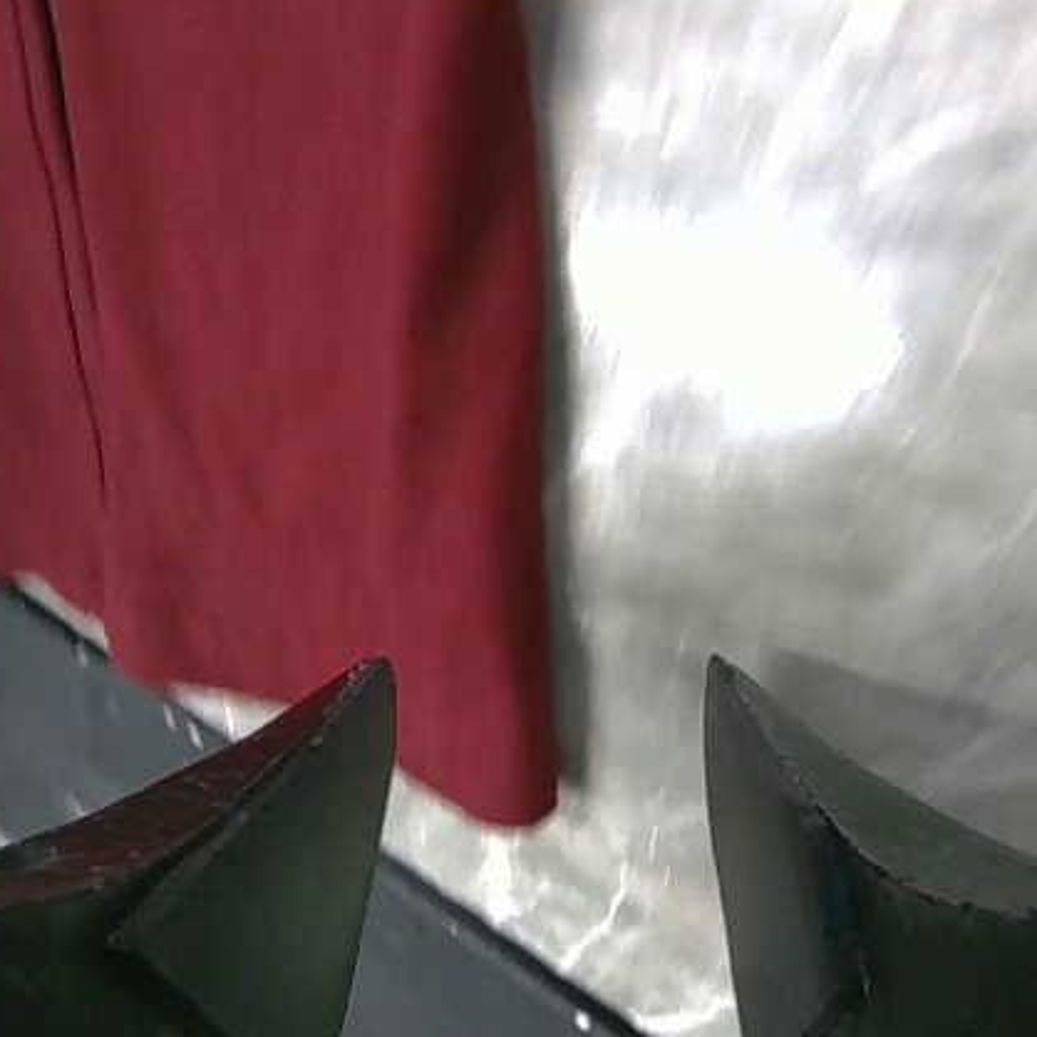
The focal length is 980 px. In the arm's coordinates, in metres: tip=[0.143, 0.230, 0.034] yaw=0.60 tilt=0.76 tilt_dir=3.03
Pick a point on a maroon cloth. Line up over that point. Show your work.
Maroon cloth: pixel (189, 234)
Going straight down, the gripper lands at: (633, 626)
Gap right in the image ≈ -0.100 m
Gap up in the image ≈ 0.060 m
Image right, in the arm's axes = (cos(yaw), sin(yaw)) = (cos(0.60), sin(0.60)) = (0.825, 0.565)
Image up, in the arm's axes = (-sin(yaw), cos(yaw)) = (-0.565, 0.825)
Move = gap right × image right + gap up × image up = -0.100 × (0.825, 0.565) + 0.060 × (-0.565, 0.825) = (-0.116, -0.007) m
Target = tip + move = (0.143, 0.230) + (-0.116, -0.007) = (0.027, 0.223) m
Length of the move = √((-0.116)² + (-0.007)²) = 0.116 m
Already lined up (within 0.02 m)? 0.116 ≥ 0.02, so no
